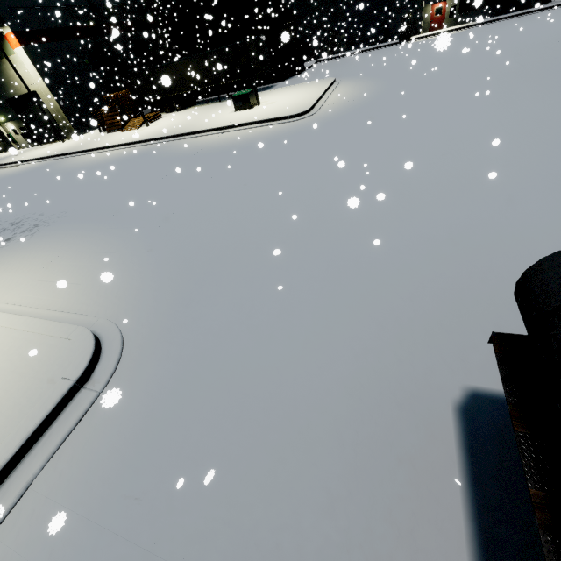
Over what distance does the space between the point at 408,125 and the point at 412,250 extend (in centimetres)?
833

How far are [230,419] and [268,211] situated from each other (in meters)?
6.02

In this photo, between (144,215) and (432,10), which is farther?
(432,10)

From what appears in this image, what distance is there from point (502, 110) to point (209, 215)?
11.6 m

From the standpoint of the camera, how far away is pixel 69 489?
3.73 m

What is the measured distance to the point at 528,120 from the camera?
9.34 m

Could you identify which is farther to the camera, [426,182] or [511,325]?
[426,182]

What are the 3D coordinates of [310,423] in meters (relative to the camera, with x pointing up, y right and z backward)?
(-1.90, 0.40, -3.71)

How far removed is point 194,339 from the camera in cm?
526

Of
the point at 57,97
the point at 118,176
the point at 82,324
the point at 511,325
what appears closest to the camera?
the point at 511,325

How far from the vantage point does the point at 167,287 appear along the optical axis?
6.65 m

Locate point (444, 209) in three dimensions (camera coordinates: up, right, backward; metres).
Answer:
(1.66, 3.87, -6.60)

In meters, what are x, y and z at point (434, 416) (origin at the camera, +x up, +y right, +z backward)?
(-1.69, 1.90, -3.47)

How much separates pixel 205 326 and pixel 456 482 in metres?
4.33

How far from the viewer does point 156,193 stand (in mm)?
11828

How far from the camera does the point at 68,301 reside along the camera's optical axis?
23.4 feet

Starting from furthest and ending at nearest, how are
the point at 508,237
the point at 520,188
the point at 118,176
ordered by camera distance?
the point at 118,176, the point at 520,188, the point at 508,237

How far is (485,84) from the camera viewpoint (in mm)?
13367

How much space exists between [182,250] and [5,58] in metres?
31.9

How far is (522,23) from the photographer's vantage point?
2439 cm

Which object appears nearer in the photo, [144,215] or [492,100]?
[144,215]

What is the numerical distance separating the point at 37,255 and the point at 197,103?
28.1m

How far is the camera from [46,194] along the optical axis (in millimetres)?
15617
